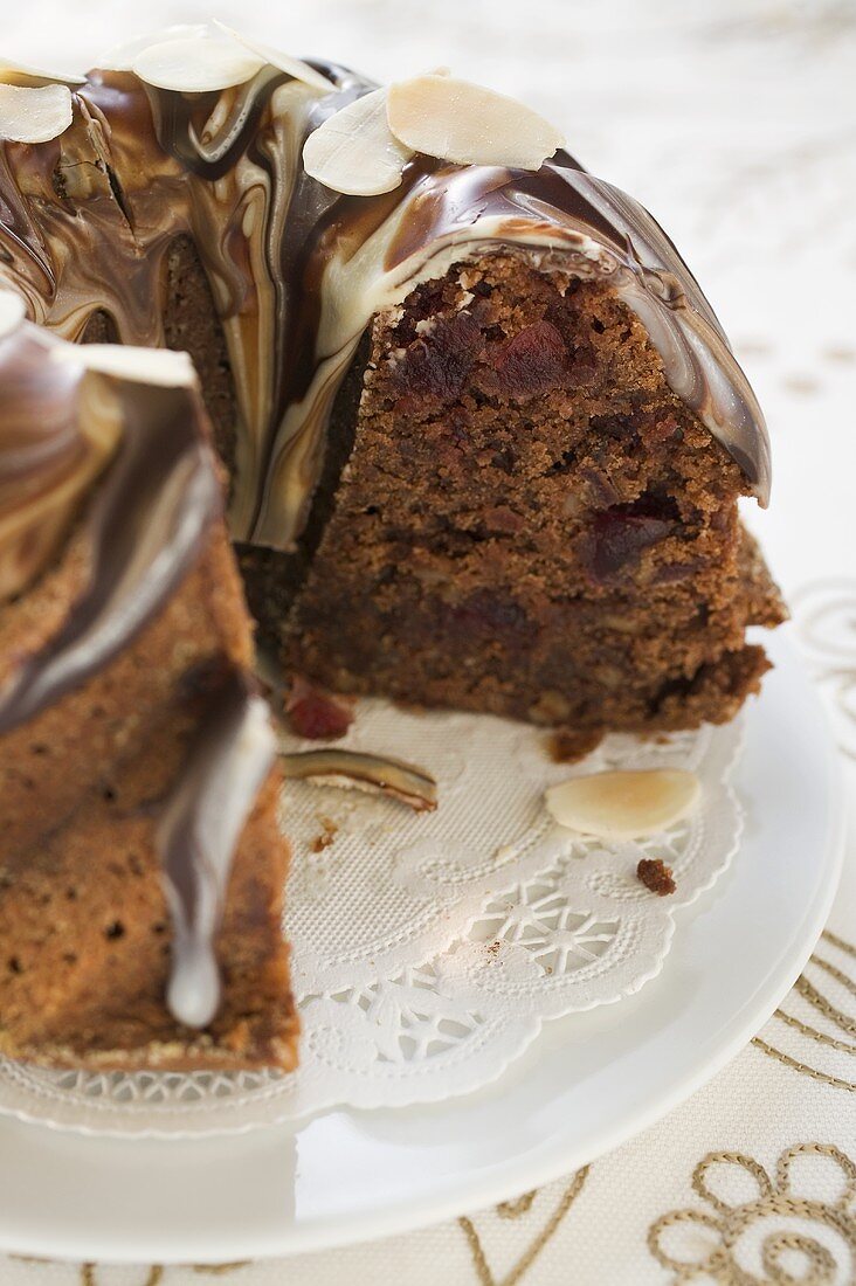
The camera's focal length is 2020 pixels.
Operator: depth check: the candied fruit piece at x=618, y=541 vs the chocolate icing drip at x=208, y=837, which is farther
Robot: the candied fruit piece
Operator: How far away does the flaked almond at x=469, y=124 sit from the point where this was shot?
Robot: 9.6 inches
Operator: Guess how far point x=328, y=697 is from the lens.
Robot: 10.7 inches
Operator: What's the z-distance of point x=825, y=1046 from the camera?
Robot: 9.3 inches
